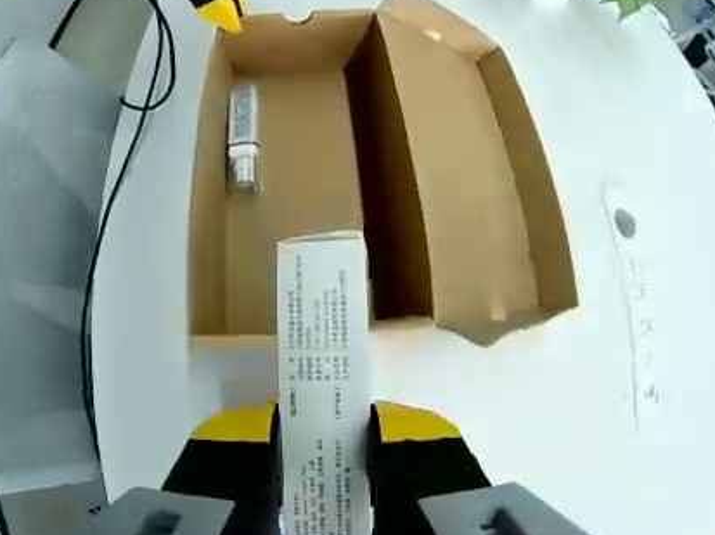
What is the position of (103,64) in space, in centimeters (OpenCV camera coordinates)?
(-117.5, -94.2, 119.9)

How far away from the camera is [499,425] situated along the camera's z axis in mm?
295

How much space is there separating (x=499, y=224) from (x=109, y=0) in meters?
2.371

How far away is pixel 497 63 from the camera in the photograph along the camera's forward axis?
343 mm

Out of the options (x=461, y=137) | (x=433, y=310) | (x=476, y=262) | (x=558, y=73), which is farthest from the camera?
(x=558, y=73)

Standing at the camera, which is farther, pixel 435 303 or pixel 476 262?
pixel 476 262

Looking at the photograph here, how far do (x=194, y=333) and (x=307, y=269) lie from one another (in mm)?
134

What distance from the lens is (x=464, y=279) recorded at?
0.246 m

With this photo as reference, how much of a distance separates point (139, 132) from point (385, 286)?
30.1 cm

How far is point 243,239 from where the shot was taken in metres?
0.309

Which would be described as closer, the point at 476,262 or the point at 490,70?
the point at 476,262

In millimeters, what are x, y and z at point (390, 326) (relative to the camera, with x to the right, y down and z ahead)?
(20, 36, 218)

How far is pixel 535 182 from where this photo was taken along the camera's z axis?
317 millimetres

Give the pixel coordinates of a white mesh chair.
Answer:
(11, 286)

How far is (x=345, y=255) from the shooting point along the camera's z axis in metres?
0.112

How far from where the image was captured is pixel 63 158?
0.908ft

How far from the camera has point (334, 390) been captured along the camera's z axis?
0.101 m

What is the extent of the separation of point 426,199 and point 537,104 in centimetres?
28.5

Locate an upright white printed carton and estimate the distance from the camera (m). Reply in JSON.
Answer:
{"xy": [322, 338], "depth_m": 0.106}
